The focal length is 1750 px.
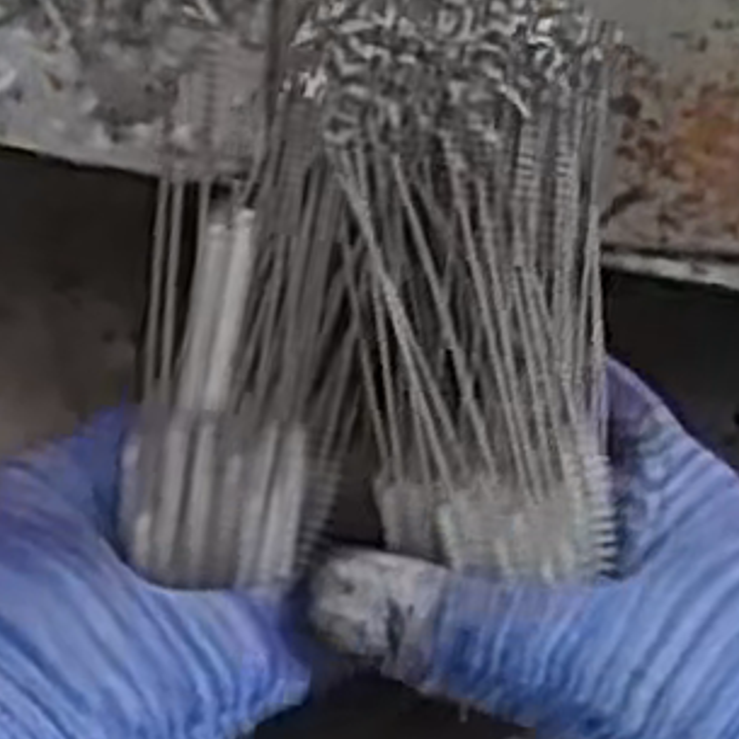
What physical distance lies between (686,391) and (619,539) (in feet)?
0.360

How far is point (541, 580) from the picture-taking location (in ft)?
1.183

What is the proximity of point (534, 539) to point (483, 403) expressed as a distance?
3.0cm

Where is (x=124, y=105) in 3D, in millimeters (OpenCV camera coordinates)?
(-53, -58, 385)

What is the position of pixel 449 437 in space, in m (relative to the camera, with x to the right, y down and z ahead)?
(0.016, 0.014, 0.355)

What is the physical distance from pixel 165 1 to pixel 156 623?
0.445 ft

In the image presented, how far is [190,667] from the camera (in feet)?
1.132

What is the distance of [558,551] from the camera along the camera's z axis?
362 millimetres

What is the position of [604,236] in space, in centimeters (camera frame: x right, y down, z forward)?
(5.3, -3.0, 39.0)

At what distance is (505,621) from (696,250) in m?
0.101

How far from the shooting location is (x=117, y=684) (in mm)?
340

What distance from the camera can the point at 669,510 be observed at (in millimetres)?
372

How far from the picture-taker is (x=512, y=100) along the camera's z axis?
1.154 feet

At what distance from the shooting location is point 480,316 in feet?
1.165

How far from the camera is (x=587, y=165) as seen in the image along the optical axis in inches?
14.35

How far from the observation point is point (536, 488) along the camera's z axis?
0.361 m
